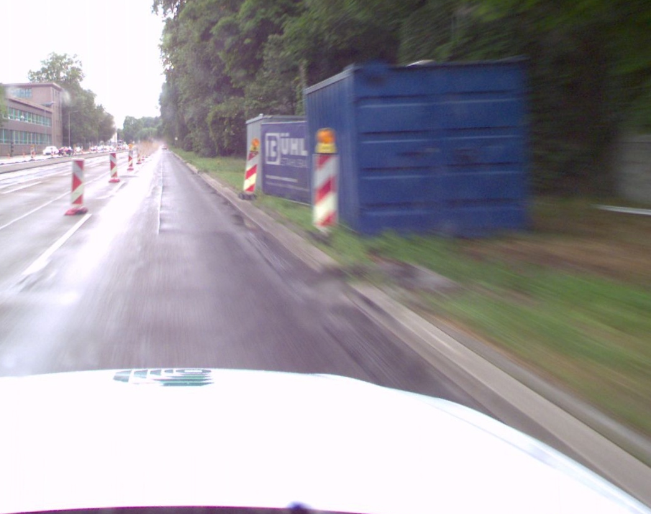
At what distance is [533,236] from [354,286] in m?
3.77

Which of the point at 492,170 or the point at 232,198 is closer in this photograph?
the point at 492,170

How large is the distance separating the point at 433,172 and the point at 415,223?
72 cm

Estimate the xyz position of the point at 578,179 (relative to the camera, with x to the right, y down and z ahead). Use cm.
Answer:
(451, -157, 1308)

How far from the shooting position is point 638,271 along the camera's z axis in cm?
716

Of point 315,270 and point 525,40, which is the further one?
point 525,40

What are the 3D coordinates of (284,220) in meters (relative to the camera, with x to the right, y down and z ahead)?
(-0.79, -0.62, 11.03)

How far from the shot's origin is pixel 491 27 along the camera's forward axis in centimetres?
1295

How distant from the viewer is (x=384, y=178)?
344 inches

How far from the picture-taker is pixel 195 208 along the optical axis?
44.8ft

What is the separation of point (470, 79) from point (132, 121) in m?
18.4

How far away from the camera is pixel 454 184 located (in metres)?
8.94

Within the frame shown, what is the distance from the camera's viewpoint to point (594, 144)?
1288 cm

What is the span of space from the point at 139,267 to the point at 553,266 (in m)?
4.46

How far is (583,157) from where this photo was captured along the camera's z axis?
12.9 meters

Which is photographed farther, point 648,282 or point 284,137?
point 284,137

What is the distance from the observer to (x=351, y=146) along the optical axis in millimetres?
8565

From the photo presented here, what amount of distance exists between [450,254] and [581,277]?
1.42 metres

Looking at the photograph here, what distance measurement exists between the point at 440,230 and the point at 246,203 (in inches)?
233

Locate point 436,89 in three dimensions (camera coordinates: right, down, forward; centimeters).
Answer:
(143, -227, 869)

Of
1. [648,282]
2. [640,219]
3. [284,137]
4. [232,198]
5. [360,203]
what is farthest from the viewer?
[232,198]

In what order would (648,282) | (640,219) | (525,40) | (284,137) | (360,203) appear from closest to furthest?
(648,282) → (360,203) → (640,219) → (525,40) → (284,137)

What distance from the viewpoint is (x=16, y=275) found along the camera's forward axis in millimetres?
6561
